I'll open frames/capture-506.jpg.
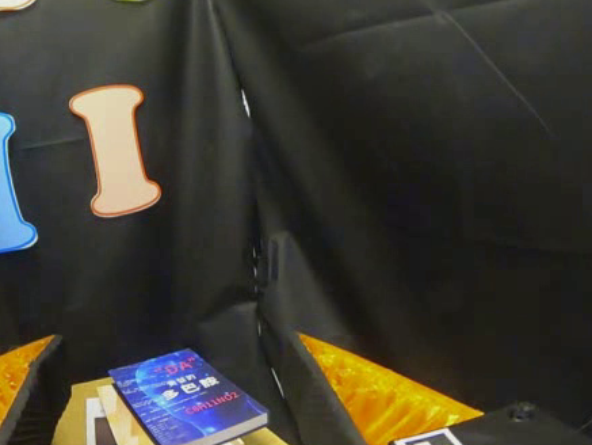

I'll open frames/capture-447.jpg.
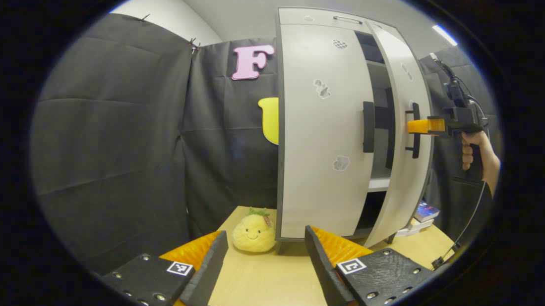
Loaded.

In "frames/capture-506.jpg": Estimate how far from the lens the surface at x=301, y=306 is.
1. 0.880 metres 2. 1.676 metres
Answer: 1.
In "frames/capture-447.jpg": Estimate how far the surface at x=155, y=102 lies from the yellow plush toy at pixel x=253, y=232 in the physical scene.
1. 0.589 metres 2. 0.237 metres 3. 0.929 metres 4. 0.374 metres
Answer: 3.
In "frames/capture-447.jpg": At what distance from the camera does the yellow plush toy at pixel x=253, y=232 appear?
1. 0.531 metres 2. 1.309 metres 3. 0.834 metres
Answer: 1.
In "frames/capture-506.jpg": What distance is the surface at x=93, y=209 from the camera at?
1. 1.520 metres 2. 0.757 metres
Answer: 2.
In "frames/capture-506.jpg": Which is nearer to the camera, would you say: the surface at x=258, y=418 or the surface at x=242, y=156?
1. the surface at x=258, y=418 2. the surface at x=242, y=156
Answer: 1.
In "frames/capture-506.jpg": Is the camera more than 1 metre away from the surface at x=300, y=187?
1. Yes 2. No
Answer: 2.
